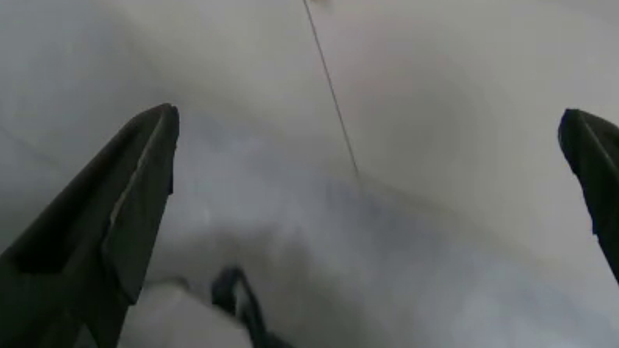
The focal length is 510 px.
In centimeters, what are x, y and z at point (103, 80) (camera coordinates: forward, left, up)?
(80.6, 32.2, 14.8)

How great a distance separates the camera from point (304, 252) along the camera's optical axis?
869 millimetres

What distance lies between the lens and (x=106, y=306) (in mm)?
95

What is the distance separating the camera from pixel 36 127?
0.80m

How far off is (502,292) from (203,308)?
0.45m

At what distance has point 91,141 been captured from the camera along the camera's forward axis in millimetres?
886

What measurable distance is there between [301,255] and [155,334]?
31.8 centimetres

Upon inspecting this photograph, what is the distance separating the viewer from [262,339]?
60.2cm

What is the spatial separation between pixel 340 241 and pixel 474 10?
24.47 inches

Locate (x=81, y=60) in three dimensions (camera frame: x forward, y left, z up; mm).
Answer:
(748, 331, 167)

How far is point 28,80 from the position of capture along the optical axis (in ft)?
2.35

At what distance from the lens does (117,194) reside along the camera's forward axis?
98mm

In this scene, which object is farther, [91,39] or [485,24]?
[91,39]

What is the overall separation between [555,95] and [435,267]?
1.811 feet

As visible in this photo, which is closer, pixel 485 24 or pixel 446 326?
pixel 485 24

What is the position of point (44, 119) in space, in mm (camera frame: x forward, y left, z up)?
(796, 406, 85)

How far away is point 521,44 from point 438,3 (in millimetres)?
52

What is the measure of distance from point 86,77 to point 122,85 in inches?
2.89

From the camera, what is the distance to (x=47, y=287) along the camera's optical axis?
79mm

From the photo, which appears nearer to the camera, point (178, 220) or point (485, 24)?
point (485, 24)

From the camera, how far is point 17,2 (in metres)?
0.63
